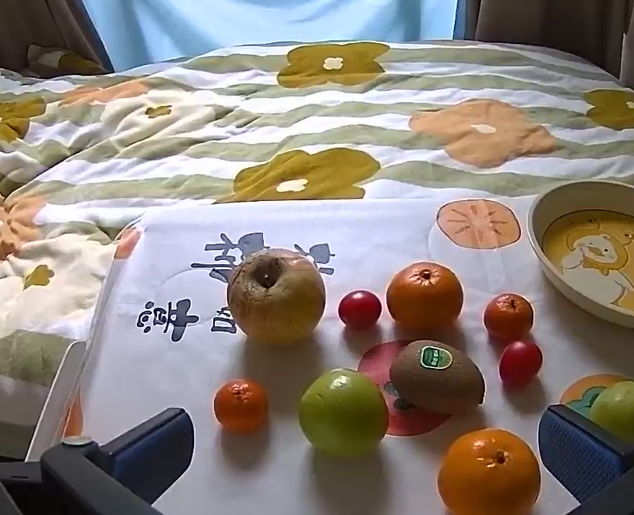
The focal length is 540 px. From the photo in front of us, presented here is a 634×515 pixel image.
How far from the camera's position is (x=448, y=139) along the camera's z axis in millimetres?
994

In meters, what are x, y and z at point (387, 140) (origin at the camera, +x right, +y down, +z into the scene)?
(0.132, -0.222, 0.999)

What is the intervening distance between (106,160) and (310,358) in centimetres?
85.0

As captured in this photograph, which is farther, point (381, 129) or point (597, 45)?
point (597, 45)

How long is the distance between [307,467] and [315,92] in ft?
3.32

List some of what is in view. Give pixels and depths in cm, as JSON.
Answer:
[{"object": "large yellowish pear", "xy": [274, 295], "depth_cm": 37.5}, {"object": "kiwi", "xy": [436, 375], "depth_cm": 33.7}, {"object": "white printed cloth", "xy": [289, 498], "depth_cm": 31.4}, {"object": "flowered quilt", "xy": [232, 136], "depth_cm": 109.3}]

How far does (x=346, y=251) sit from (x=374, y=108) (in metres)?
0.70

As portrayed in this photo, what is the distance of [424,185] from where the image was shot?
2.863ft

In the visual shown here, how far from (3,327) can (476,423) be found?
2.212 ft

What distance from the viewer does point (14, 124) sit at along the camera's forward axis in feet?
3.74

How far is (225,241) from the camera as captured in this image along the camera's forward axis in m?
0.52

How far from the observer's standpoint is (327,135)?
1021mm

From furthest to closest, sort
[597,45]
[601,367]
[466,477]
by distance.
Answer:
[597,45] > [601,367] > [466,477]

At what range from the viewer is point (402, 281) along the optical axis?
0.40 m

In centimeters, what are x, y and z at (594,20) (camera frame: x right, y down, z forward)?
(85.1, -76.7, 141.4)

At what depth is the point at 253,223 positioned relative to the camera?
533 millimetres

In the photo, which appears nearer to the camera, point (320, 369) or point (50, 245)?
point (320, 369)

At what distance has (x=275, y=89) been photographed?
124.5 centimetres
